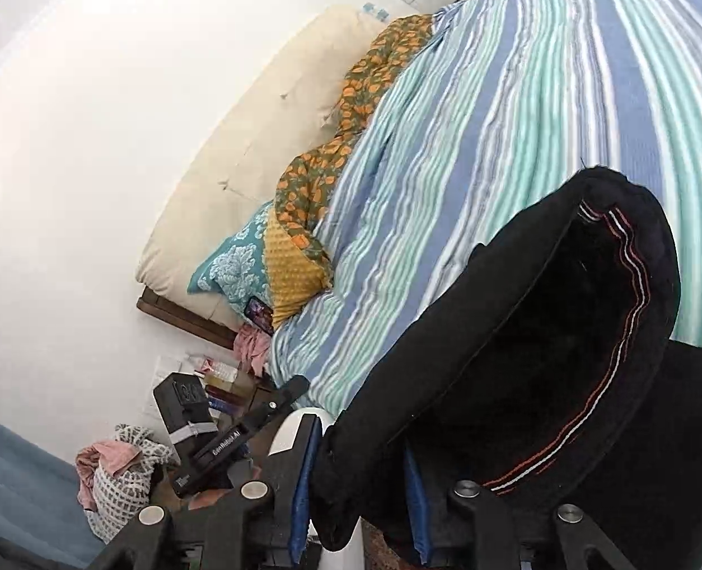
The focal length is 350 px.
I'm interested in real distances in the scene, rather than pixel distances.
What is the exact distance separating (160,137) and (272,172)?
18.74 inches

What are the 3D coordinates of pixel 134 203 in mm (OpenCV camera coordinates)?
(-783, -326, 1053)

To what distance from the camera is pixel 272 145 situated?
1.163 m

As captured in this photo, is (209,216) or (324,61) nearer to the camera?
(209,216)

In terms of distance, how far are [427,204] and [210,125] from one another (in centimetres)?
99.1

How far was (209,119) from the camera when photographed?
1146 millimetres

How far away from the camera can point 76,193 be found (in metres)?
0.956

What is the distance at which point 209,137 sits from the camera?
1.144 meters

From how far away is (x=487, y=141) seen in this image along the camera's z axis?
0.518m

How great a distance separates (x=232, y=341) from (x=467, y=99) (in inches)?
42.37

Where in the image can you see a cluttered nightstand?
(206,399)

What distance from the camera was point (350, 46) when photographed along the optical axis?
130.3cm

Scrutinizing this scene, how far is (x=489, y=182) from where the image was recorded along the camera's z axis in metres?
0.473

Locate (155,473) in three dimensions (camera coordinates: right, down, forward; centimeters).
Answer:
(-64.6, 58.6, 86.2)

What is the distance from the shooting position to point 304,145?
3.946 feet

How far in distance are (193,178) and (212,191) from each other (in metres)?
0.097

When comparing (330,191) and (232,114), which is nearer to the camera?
(330,191)
